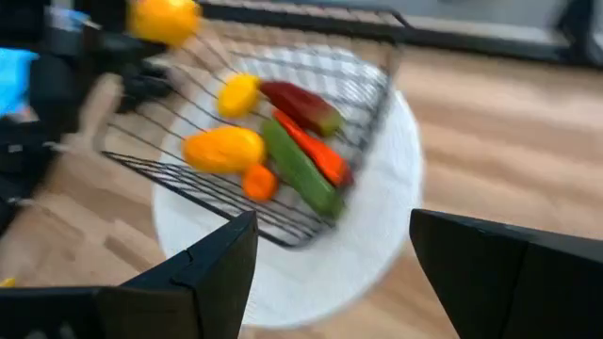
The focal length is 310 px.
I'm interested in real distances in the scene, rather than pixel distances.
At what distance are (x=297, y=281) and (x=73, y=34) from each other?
1.007ft

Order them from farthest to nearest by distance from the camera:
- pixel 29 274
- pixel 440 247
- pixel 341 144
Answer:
pixel 29 274, pixel 341 144, pixel 440 247

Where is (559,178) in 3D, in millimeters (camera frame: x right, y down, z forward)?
(249, 9, 301)

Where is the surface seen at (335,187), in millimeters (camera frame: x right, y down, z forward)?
(29, 20, 330)

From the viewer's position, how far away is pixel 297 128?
1.223 ft

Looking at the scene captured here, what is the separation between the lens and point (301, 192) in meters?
0.34

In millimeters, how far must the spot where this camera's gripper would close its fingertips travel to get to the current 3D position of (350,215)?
246

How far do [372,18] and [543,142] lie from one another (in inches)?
10.34

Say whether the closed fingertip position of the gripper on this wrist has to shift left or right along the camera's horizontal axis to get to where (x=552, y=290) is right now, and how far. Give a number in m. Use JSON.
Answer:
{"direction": "right", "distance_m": 0.033}

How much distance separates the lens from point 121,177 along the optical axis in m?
0.48

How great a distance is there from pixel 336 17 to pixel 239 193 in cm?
28.8

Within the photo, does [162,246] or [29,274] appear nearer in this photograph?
[162,246]

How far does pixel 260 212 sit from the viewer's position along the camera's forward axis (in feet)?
1.26

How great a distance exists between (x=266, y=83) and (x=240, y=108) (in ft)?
0.16

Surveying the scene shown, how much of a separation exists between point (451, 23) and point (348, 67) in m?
0.14

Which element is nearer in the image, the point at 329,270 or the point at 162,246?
the point at 329,270

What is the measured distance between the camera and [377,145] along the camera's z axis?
363 millimetres

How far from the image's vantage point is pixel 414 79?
0.38m

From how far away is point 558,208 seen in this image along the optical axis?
0.963 ft

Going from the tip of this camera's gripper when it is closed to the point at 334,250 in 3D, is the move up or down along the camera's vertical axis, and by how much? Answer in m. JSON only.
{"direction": "down", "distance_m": 0.073}

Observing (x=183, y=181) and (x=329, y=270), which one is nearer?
(x=329, y=270)

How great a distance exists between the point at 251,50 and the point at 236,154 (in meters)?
0.21

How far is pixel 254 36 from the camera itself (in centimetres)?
48.9

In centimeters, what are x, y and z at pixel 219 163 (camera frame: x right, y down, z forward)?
(-10.7, -0.7, 36.4)

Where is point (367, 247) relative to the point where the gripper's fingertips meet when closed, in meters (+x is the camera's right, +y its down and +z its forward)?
(0.054, 0.066, 0.225)

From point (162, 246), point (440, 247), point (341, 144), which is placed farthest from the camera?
point (162, 246)

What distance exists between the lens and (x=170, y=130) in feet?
1.58
